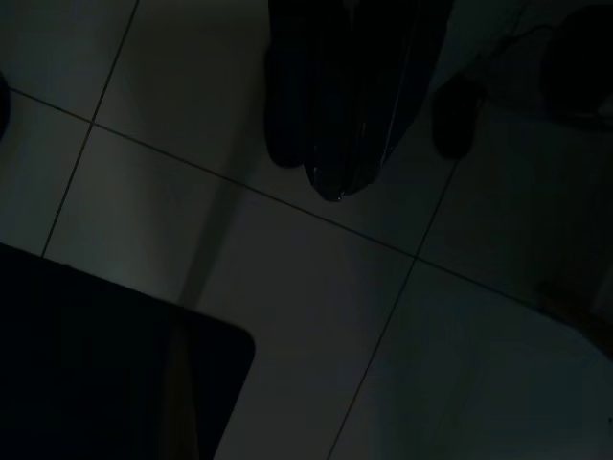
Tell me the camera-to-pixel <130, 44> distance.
57.6 cm

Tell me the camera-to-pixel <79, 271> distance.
60.6 cm

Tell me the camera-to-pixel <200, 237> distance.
62.4 cm

